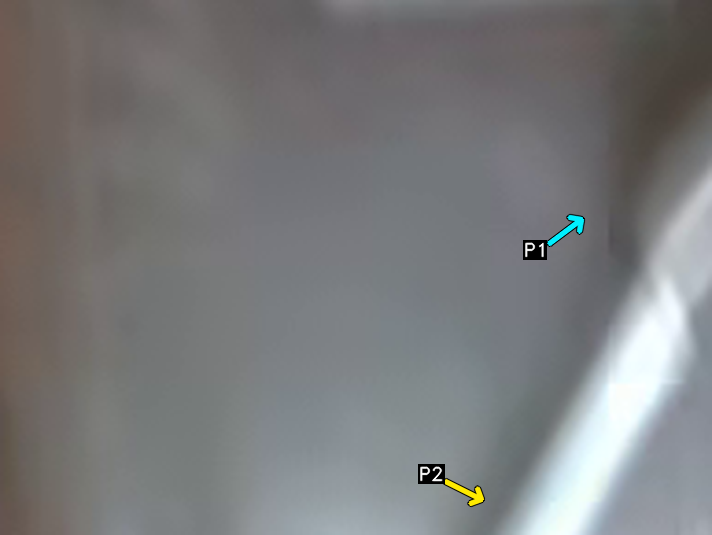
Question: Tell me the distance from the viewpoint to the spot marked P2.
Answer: 21.4 cm

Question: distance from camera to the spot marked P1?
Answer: 20.9 cm

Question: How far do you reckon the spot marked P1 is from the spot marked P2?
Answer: 5.3 cm

